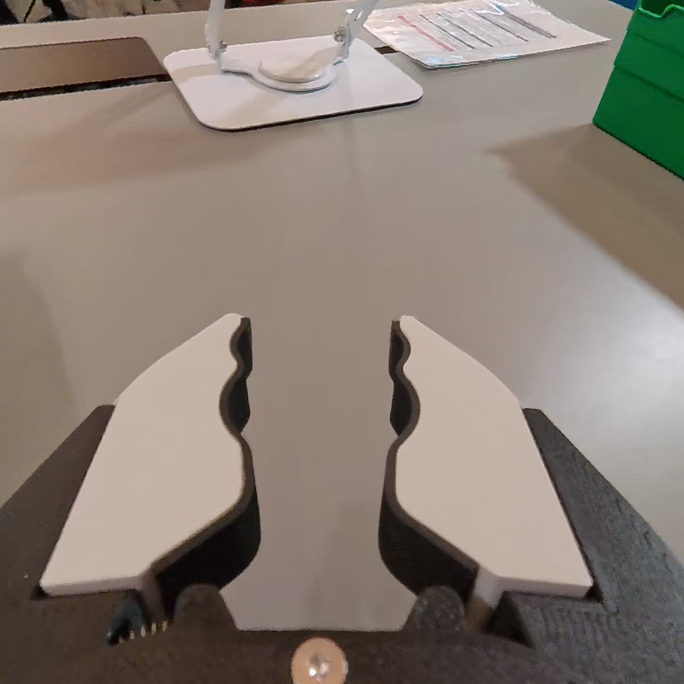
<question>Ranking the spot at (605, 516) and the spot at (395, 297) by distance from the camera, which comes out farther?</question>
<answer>the spot at (395, 297)</answer>
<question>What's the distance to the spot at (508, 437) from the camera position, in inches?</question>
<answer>3.4 in</answer>
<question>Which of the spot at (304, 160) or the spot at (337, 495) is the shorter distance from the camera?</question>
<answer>the spot at (337, 495)</answer>
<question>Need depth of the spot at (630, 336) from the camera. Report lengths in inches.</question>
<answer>11.2 in</answer>
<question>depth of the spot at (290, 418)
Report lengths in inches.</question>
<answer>8.9 in</answer>
